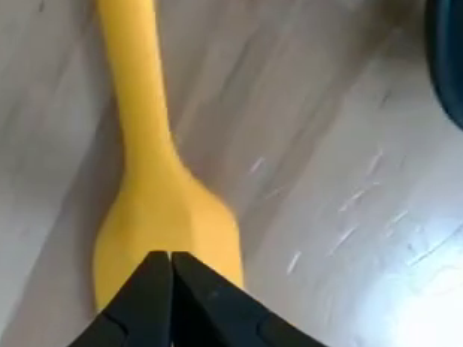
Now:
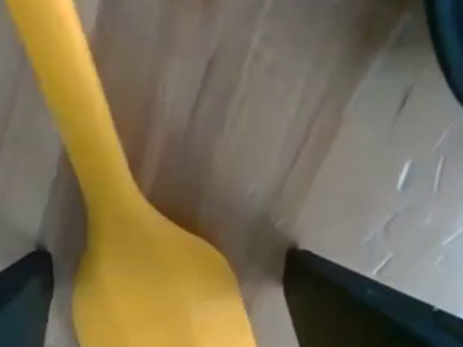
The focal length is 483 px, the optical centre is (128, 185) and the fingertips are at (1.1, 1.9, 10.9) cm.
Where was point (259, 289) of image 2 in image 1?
[256, 244]
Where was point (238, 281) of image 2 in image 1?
[239, 236]
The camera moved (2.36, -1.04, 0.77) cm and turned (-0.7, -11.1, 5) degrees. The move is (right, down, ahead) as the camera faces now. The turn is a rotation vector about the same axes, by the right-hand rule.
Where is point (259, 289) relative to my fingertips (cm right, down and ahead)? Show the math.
Same point in image 1: (256, 244)
Lens distortion: small
Without the rotation = (256, 244) rotated by (0.7, 11.1, -5) degrees = (368, 226)
Parallax in x = 368 - 259 = 109 px
Pixels from centre = 368 - 128 = 240 px
Depth = (focal length * move right - pixels from centre * move ahead) / parallax = (483 * 2.36 - 240 * 0.77) / 109 = (1139.88 - 184.8) / 109 = 955.08 / 109 = 8.8 cm
Right of the camera = (x - centre x) * depth / focal length = (259 - 128) * 8.8 / 483 = 2.4 cm
Down from the camera = (y - centre y) * depth / focal length = (289 - 185) * 8.8 / 483 = 1.9 cm
From the fingertips = (right, down, depth) - fingertips = (2.4, 1.9, 8.8) - (1.1, 1.9, 10.9) = (1.3, 0.0, -2.1) cm
Between the fingers? yes
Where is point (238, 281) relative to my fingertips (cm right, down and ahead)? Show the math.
Same point in image 1: (239, 236)
Lens distortion: small
Without the rotation = (239, 236) rotated by (0.7, 11.1, -5) degrees = (347, 218)
Parallax in x = 347 - 238 = 109 px
Pixels from centre = 347 - 128 = 219 px
Depth = (focal length * move right - pixels from centre * move ahead) / parallax = (483 * 2.36 - 219 * 0.77) / 109 = (1139.88 - 168.63) / 109 = 971.25 / 109 = 8.9 cm
Right of the camera = (x - centre x) * depth / focal length = (238 - 128) * 8.9 / 483 = 2.0 cm
Down from the camera = (y - centre y) * depth / focal length = (281 - 185) * 8.9 / 483 = 1.8 cm
From the fingertips = (right, down, depth) - fingertips = (2.0, 1.8, 8.9) - (1.1, 1.9, 10.9) = (0.9, -0.1, -2.0) cm
Between the fingers? yes
